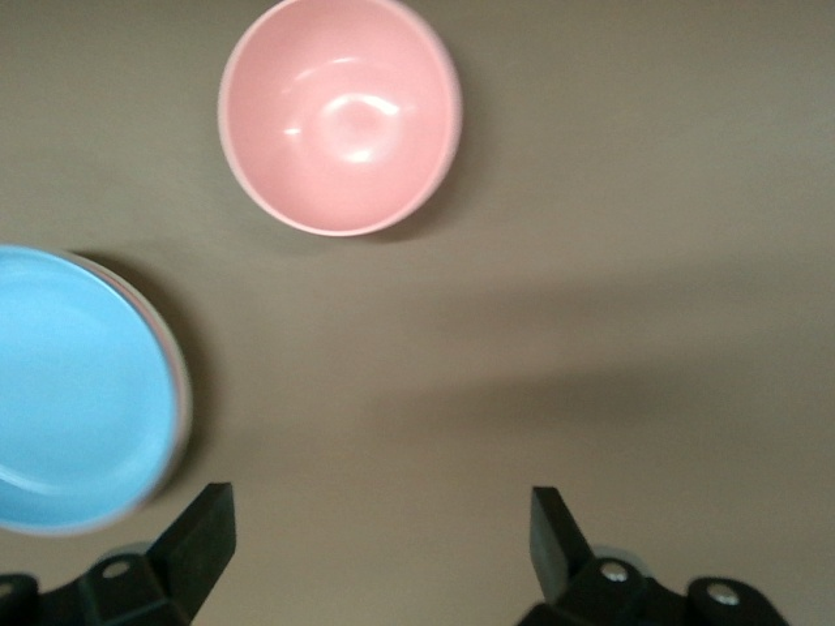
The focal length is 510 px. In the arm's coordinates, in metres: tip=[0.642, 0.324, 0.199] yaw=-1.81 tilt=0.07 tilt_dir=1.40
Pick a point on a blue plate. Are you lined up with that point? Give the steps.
Blue plate: at (78, 393)
Where the gripper would land: (420, 366)
Offset right in the image ~ -0.251 m
Offset up in the image ~ -0.018 m
Image right, in the arm's axes = (cos(yaw), sin(yaw)) = (cos(-1.81), sin(-1.81)) = (-0.237, -0.972)
Image up, in the arm's axes = (-sin(yaw), cos(yaw)) = (0.972, -0.237)
Move = offset right * image right + offset up * image up = -0.251 * (-0.237, -0.972) + (-0.018) * (0.972, -0.237) = (0.042, 0.248) m
Target = tip + move = (0.642, 0.324) + (0.042, 0.248) = (0.684, 0.572) m
Distance to move = sqrt(0.042**2 + 0.248**2) = 0.252 m
Lined up (within 0.02 m)? 0.252 >= 0.02, so no
